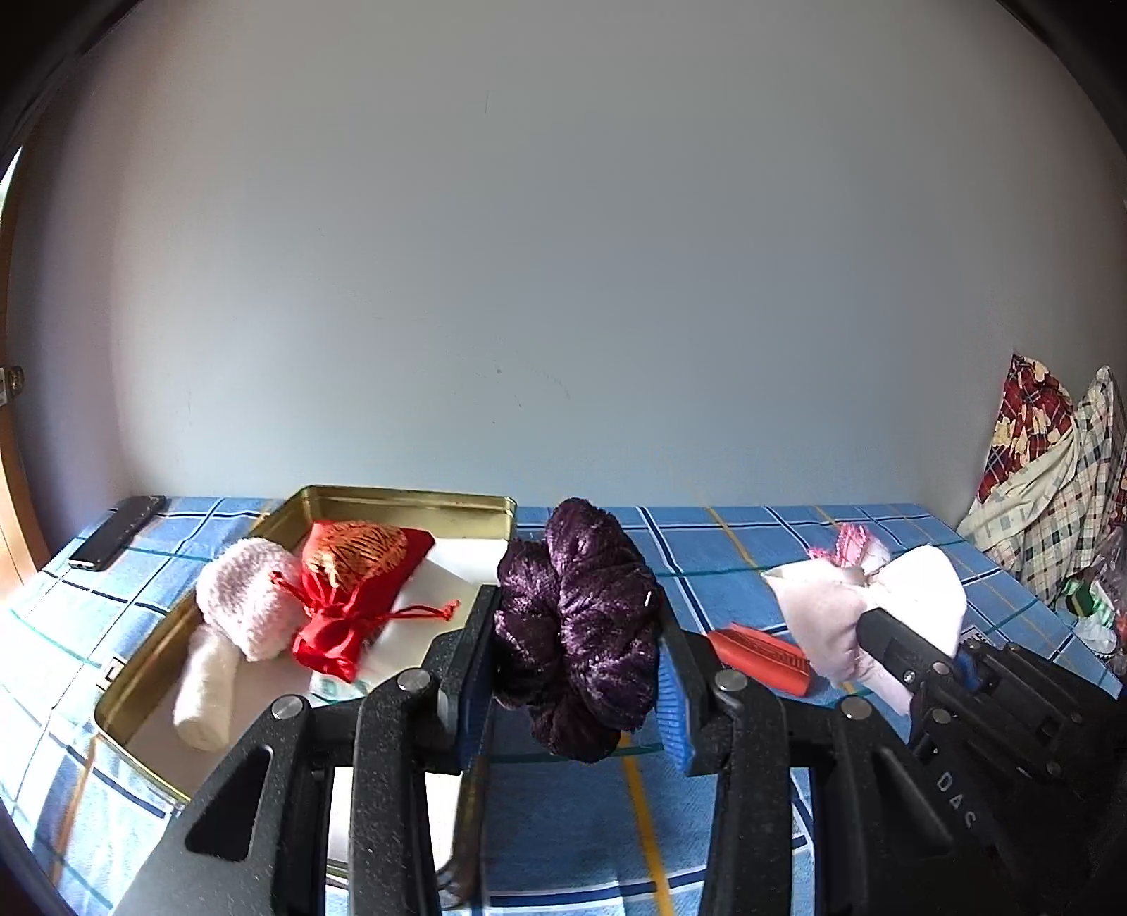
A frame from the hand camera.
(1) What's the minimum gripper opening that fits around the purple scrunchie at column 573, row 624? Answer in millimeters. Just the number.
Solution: 38
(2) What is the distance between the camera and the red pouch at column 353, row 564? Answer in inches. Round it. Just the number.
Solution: 8
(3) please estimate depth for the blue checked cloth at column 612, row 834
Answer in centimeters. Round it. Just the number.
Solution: 14
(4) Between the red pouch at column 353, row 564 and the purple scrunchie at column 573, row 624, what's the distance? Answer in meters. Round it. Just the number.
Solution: 0.16
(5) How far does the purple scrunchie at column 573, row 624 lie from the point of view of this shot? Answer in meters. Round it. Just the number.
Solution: 0.10
